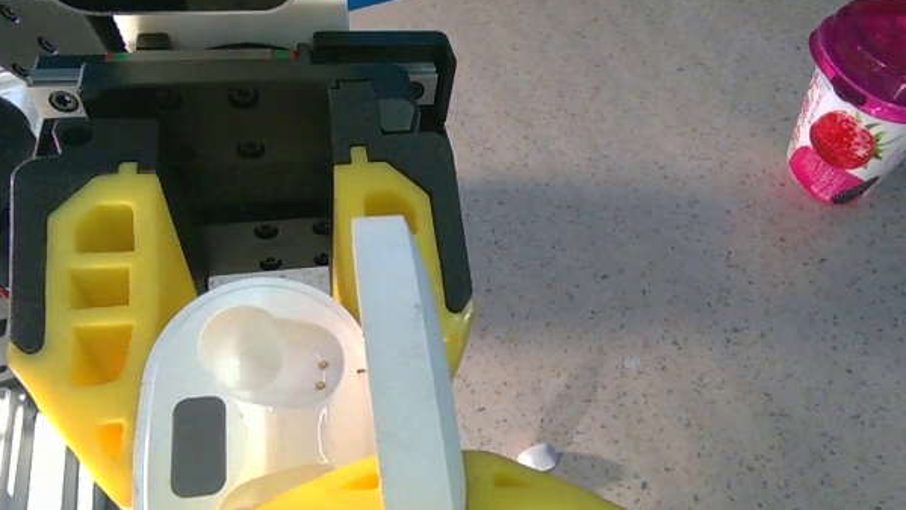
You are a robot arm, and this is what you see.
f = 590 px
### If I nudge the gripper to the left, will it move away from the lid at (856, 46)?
Yes.

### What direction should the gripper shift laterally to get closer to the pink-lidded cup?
right

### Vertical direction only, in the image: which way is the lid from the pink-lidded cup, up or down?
up

